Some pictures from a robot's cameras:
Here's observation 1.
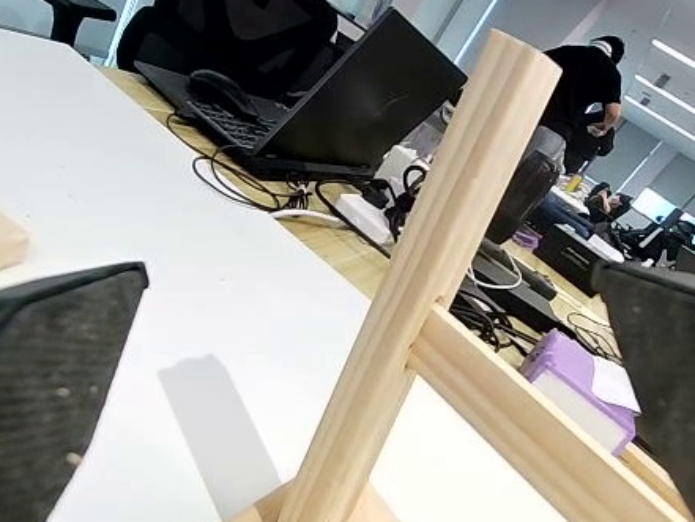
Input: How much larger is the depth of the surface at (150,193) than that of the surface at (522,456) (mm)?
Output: 261
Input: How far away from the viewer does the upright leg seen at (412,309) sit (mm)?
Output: 173
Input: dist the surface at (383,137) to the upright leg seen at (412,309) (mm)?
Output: 652
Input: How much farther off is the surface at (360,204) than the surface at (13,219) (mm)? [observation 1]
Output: 336
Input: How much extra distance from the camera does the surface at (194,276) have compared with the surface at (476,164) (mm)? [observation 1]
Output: 204
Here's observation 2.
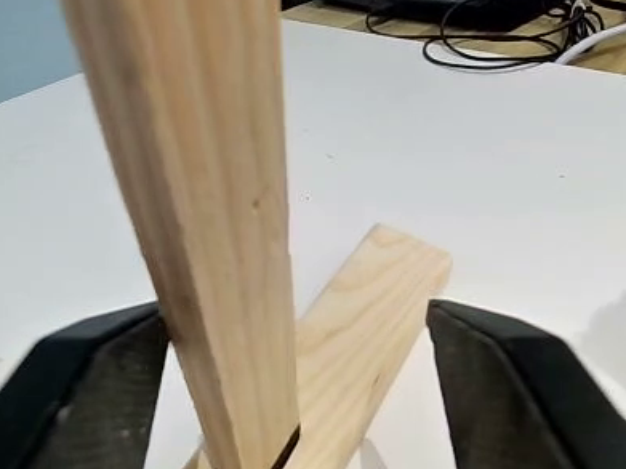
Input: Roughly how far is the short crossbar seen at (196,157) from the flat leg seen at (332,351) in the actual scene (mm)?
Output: 109
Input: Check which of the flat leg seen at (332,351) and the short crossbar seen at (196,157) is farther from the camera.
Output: flat leg
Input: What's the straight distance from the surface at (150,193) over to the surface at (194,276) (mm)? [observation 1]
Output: 109
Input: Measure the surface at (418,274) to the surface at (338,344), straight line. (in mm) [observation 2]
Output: 49
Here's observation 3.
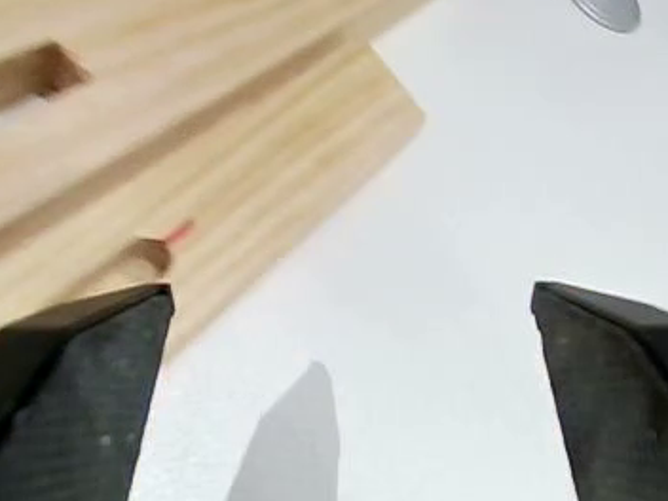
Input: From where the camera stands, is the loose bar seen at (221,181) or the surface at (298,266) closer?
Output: loose bar seen at (221,181)
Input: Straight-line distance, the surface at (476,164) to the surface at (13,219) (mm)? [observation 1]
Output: 296
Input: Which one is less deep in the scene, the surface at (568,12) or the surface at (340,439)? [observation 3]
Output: surface at (340,439)
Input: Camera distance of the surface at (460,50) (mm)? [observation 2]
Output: 404
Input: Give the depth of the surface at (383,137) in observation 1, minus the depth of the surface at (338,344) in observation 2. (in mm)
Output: 622
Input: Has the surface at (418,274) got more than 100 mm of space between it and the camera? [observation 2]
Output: yep
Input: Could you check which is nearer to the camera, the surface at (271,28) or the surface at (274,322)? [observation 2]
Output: surface at (271,28)
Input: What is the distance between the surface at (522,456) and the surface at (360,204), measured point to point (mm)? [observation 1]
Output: 509
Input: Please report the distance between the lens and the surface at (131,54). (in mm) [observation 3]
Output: 142
